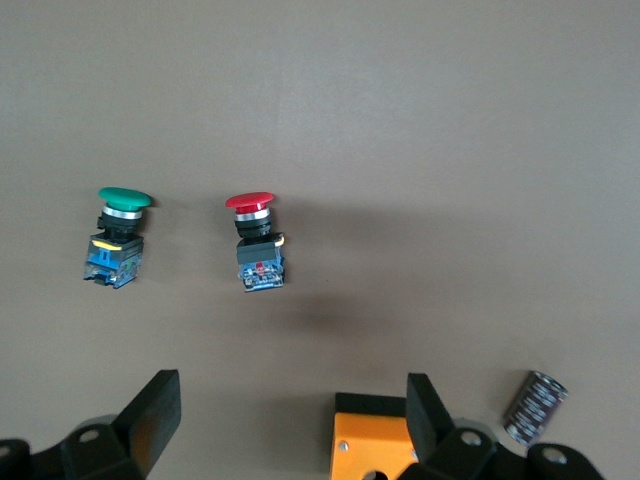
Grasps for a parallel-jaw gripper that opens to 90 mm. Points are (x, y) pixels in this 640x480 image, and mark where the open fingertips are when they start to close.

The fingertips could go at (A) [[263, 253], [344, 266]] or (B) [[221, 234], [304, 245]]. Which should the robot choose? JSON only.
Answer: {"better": "B", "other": "finger_hits_object"}

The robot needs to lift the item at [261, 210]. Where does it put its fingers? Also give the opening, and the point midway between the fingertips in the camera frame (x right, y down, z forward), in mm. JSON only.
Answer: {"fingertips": [[228, 244], [297, 234]], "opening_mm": 60, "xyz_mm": [-51, -2, 332]}

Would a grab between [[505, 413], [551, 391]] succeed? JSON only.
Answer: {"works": false, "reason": "too_narrow"}

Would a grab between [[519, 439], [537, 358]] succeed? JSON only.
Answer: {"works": true}

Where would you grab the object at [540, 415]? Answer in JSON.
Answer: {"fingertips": [[503, 434], [553, 369]]}

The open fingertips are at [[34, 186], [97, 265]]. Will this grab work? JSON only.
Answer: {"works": false, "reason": "finger_hits_object"}

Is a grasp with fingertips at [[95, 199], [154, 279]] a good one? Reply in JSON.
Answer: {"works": true}

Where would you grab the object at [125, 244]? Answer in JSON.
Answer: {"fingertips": [[85, 207], [165, 256]]}

